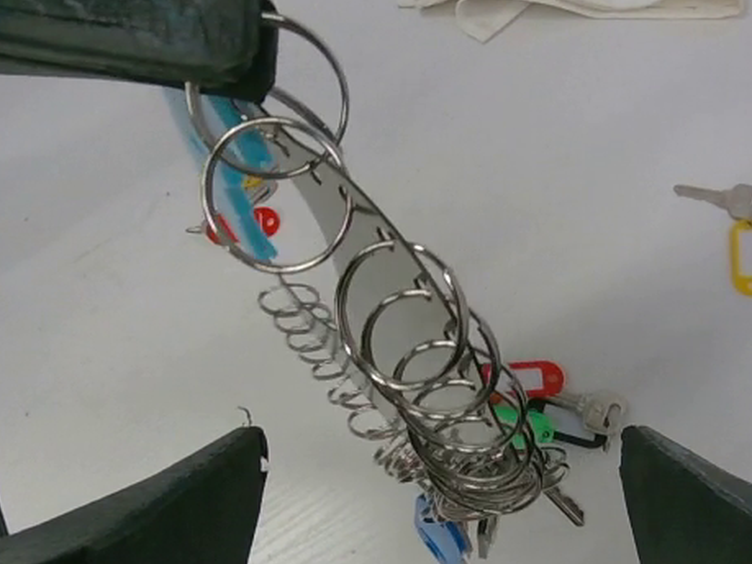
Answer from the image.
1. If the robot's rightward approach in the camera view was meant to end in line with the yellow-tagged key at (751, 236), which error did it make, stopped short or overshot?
stopped short
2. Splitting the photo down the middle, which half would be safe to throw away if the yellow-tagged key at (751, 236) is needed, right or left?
left
